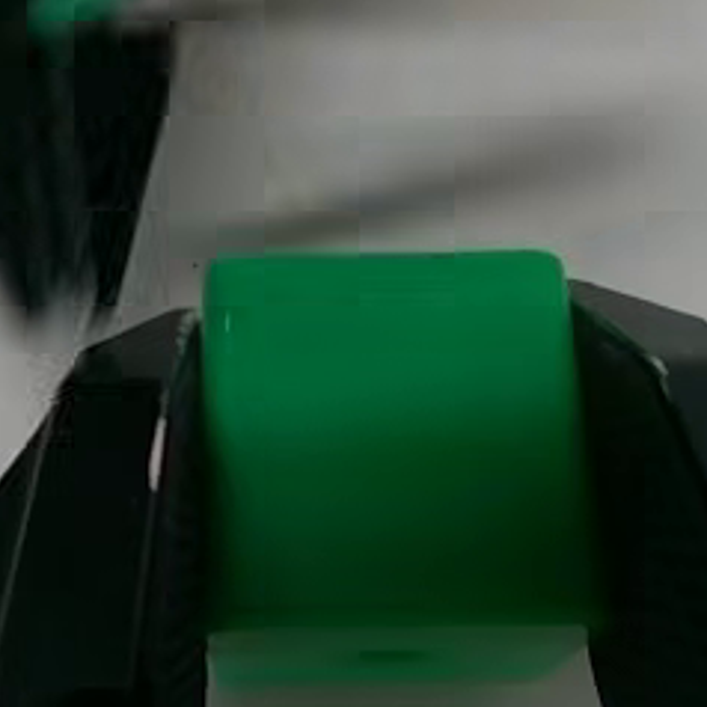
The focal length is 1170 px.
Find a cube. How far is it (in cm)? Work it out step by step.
Location: (390, 455)
Edges: (214, 470), (582, 462)
Span in pixels = √((582 - 214)² + (470 - 462)²) = 368 px
Physical span ≈ 2.5 cm
Distance from the camera = focal length × physical span / span in pixels = 1170 × 2.5 / 368 = 7.9 cm
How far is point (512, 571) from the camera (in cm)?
7.6
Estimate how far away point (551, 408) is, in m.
0.080
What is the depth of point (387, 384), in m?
0.081
